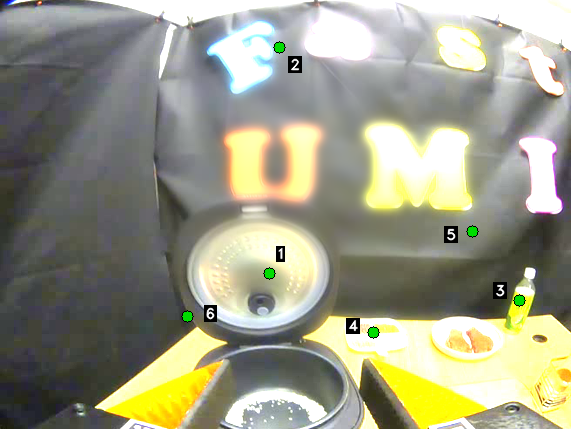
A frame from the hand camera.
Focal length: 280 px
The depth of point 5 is 711 mm.
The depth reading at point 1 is 410 mm.
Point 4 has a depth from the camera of 586 mm.
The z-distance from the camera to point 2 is 834 mm.
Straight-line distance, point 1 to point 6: 746 mm.
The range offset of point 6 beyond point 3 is 510 mm.
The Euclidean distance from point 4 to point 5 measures 468 mm.
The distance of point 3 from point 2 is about 1139 mm.
